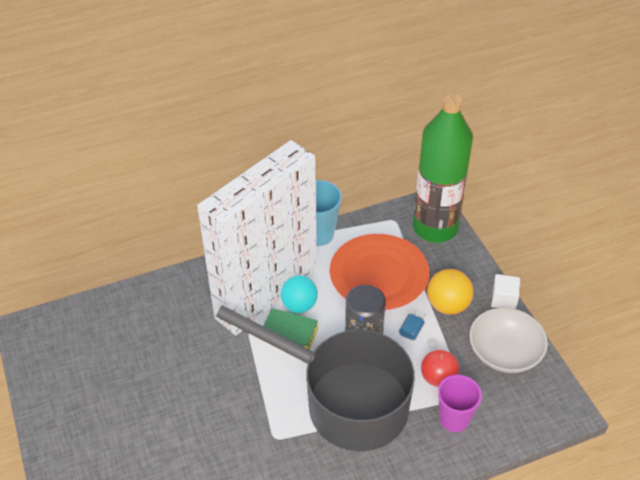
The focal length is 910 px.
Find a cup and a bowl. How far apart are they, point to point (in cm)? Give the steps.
Cup: pixel (459, 399), depth ≈ 146.7 cm
Bowl: pixel (508, 340), depth ≈ 156.7 cm
Difference in the image plane ≈ 13.0 cm
Depth difference = 156.7 − 146.7 = 10.0 cm
Total distance = √(difference in the image plane² + depth difference²) = √(13.0² + 10.0²) = 16.4 cm
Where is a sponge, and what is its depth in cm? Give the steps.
Pixel: (292, 326)
Edges: (269, 312), (314, 335)
Span in the image = √((314 − 269)² + (335 − 312)²) = 51 px
True span ≈ 9.2 cm
Depth = focal length × true span / span in the image = 910 × 9.2 / 51 = 164.2 cm
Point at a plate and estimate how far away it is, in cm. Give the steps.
Pixel: (380, 268)
Edges: (332, 257), (427, 282)
Span in the image = √((427 − 332)² + (282 − 257)²) = 98 px
True span ≈ 18.0 cm
Depth = focal length × true span / span in the image = 910 × 18.0 / 98 = 167.1 cm
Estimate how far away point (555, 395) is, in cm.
149.9
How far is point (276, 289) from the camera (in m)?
1.601
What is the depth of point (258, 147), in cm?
325.2
